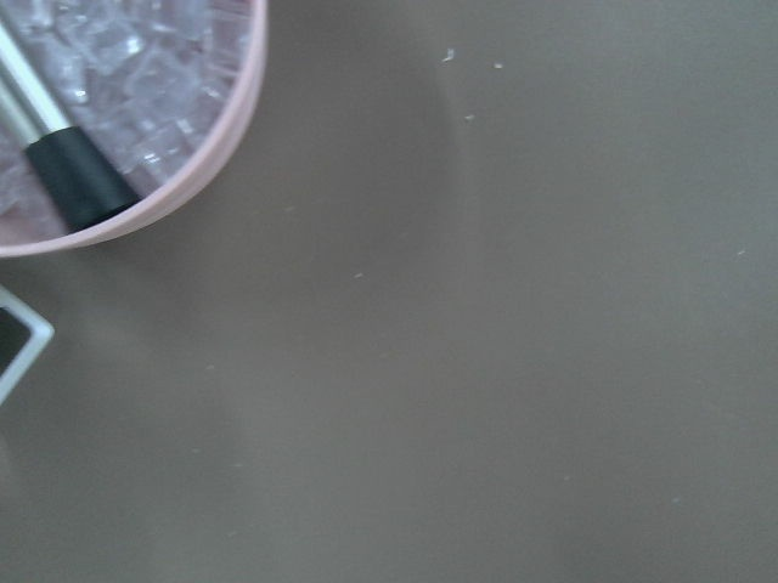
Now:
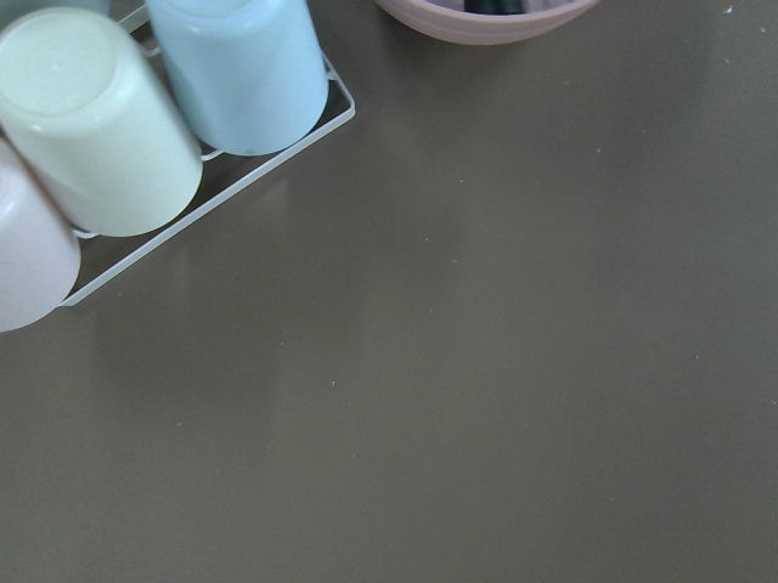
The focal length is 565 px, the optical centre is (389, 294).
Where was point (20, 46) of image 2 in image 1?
out of view
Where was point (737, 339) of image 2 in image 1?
[680, 402]
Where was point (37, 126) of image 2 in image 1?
out of view
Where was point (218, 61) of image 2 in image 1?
out of view
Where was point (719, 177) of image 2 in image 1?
[594, 227]
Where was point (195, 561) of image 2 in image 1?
out of view
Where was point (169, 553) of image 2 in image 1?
out of view
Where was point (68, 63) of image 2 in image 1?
out of view
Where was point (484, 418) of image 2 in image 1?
out of view
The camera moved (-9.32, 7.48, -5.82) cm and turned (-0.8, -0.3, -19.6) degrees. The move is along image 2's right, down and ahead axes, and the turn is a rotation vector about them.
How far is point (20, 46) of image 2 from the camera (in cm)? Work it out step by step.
In image 1: out of view, so can't triangulate
Estimated depth ≈ 21.5 cm
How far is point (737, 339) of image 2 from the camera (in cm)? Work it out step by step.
In image 1: (680, 402)
Lens distortion: small
Without the rotation = (680, 402) rotated by (0.8, 0.3, 19.6) degrees = (631, 486)
Disparity in y = 486 - 339 = 147 px
Pixels from centre = 486 - 294 = 192 px
Depth = (focal length * move down - pixels from centre * move ahead) / disparity = (565 * 7.48 - 192 * (-5.82)) / 147 = (4226.2 - (-1117.44)) / 147 = 5343.64 / 147 = 36.4 cm
